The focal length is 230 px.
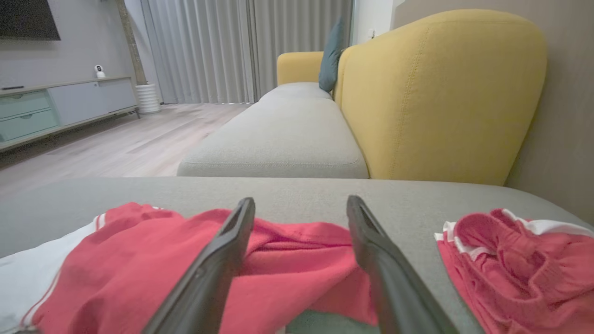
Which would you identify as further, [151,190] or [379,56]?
[379,56]

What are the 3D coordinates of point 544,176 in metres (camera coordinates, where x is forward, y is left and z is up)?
(0.457, -0.521, 0.019)

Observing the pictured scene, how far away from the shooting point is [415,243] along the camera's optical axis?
0.271 meters

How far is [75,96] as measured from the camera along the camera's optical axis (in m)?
2.002

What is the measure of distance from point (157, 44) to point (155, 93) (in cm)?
96.1

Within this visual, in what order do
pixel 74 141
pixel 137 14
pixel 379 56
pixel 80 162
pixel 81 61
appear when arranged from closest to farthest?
pixel 379 56, pixel 80 162, pixel 74 141, pixel 81 61, pixel 137 14

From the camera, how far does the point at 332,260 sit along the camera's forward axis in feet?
0.630

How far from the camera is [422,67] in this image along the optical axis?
1.481 feet

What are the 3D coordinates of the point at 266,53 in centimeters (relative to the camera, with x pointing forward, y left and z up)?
(338.7, 45.5, 198.4)

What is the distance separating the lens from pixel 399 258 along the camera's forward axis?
0.073 meters

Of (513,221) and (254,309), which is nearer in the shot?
(254,309)

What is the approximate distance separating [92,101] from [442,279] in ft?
10.067

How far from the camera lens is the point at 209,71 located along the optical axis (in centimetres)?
354.9

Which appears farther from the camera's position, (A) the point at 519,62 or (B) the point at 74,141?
(B) the point at 74,141

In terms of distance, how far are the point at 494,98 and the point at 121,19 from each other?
3.932m

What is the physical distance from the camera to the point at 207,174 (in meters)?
0.639

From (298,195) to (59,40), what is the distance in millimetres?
3206

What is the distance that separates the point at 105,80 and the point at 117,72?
70.9cm

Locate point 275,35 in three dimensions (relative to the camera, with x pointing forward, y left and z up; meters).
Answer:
(3.274, 0.314, 2.186)

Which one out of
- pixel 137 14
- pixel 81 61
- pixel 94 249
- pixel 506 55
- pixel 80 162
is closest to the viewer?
pixel 94 249

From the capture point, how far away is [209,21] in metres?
3.233

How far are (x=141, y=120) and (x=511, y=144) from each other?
10.819 ft

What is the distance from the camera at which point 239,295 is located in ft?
0.527
